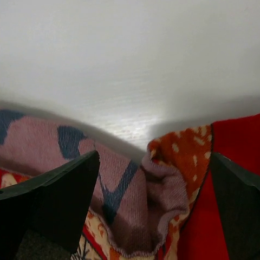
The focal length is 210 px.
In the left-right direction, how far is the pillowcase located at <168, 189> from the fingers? right by 11 millimeters
